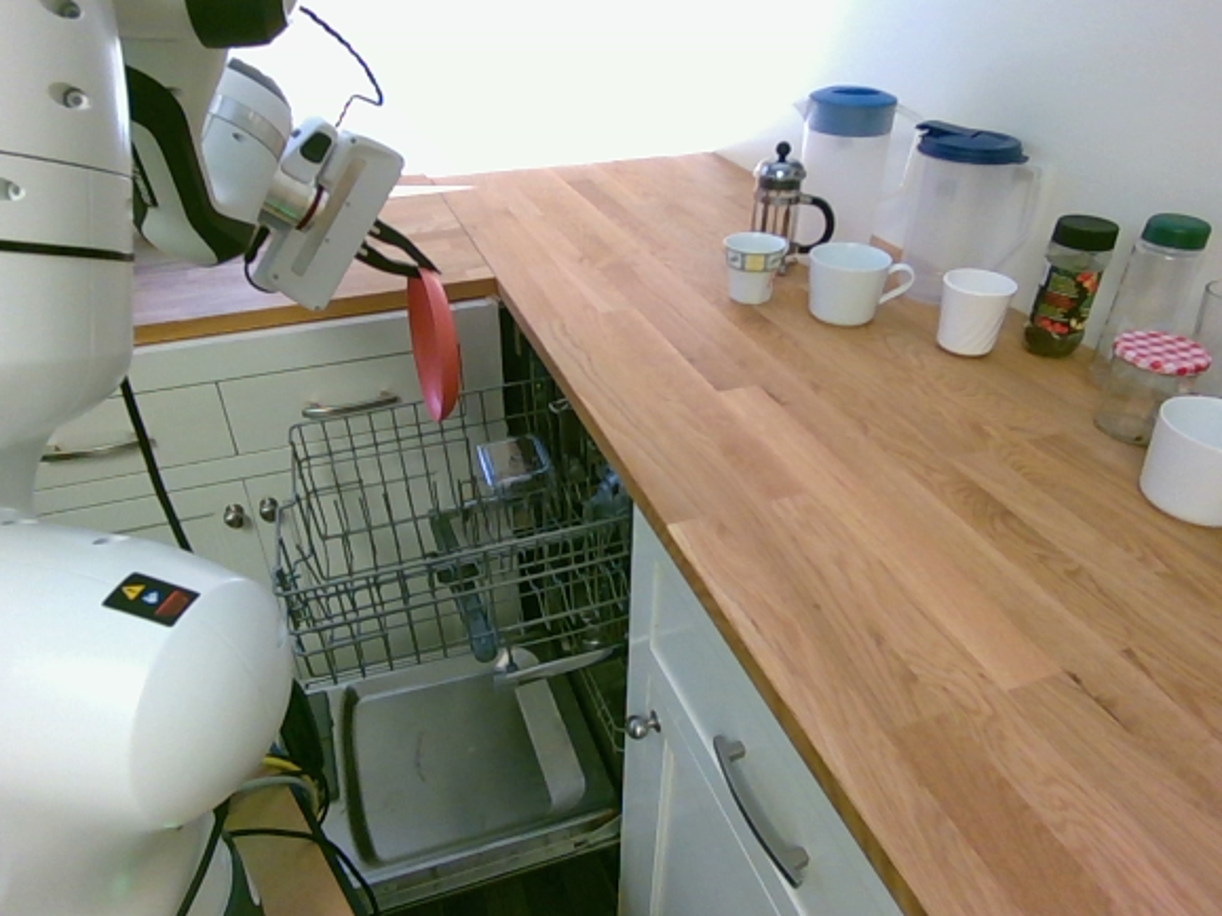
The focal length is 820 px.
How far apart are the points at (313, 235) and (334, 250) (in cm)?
2.6
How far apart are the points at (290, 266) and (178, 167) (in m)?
0.286
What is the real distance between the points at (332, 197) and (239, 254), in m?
0.173
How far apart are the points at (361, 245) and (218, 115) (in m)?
0.235
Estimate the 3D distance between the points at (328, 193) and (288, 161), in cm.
5.6
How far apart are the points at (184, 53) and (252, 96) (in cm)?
18.6
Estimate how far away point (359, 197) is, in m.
0.882
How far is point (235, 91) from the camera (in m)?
0.700
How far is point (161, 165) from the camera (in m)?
0.598
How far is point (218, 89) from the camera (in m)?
0.697
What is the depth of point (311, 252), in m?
0.887
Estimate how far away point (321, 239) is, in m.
0.884
